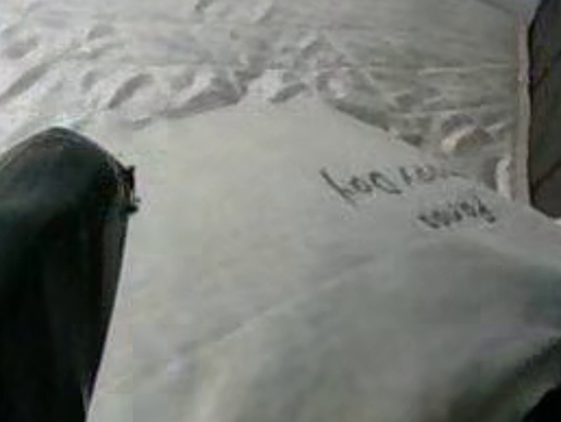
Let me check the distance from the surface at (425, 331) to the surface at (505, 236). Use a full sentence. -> The surface at (425, 331) and the surface at (505, 236) are 139 millimeters apart.
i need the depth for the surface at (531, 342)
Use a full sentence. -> The camera sees the surface at (531, 342) at a depth of 543 millimeters.
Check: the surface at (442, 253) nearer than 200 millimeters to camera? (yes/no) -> no
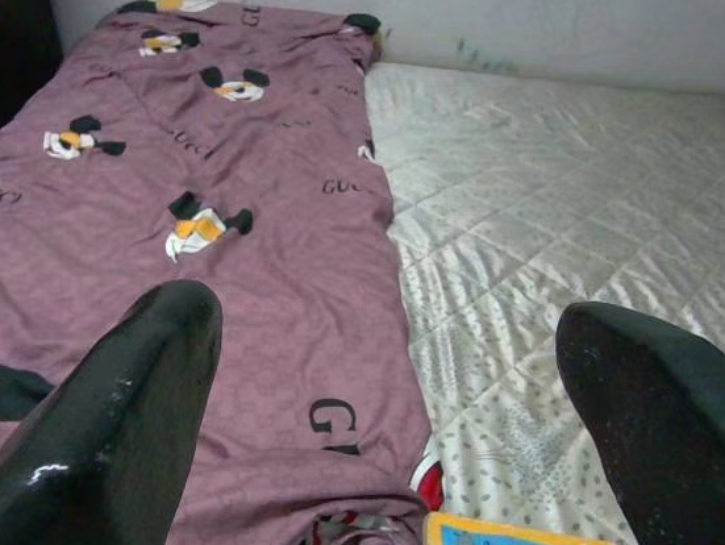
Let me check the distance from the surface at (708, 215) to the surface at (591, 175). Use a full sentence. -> The surface at (708, 215) and the surface at (591, 175) are 200 millimeters apart.
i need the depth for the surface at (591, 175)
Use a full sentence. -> The camera sees the surface at (591, 175) at a depth of 977 millimeters.
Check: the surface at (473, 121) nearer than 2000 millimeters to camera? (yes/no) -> yes
